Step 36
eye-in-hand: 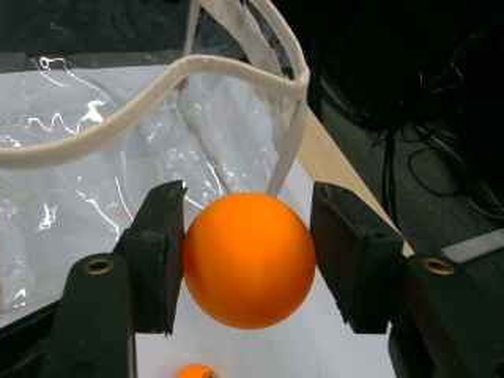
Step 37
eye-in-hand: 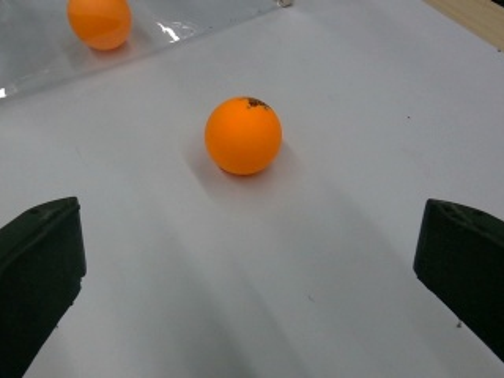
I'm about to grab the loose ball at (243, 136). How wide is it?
3.8 cm.
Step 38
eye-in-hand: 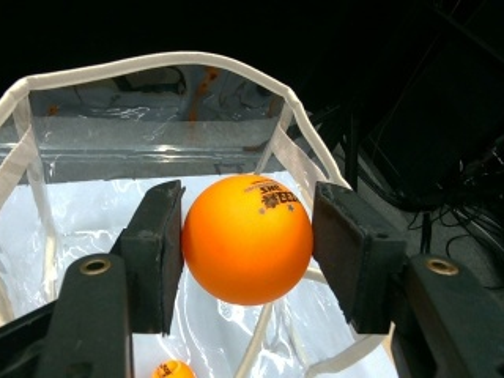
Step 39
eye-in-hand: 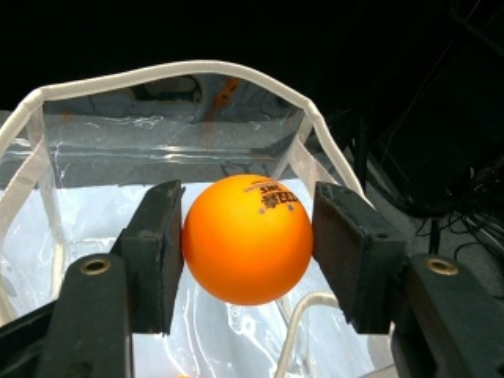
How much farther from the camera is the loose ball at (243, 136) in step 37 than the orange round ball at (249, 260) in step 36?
7.8 cm.
